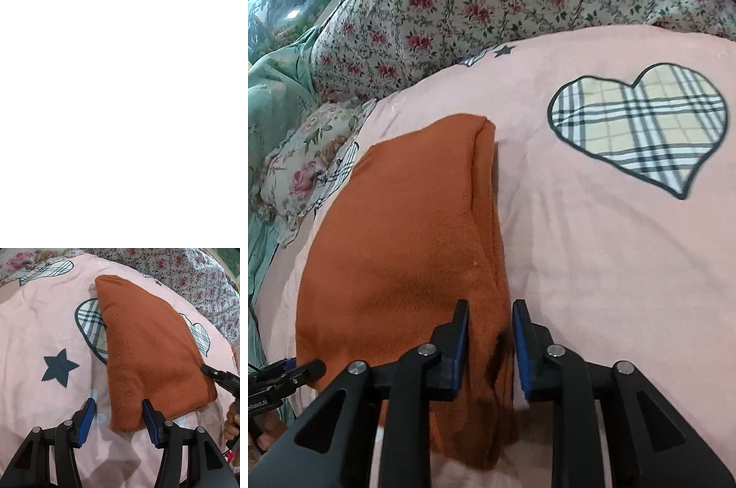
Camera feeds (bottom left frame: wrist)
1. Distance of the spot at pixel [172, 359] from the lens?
From where the picture was taken, the spot at pixel [172, 359] is about 0.156 m away.
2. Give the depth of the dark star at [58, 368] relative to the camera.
The dark star at [58, 368] has a depth from the camera of 0.119 m.
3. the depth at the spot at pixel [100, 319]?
The camera sees the spot at pixel [100, 319] at a depth of 0.185 m.
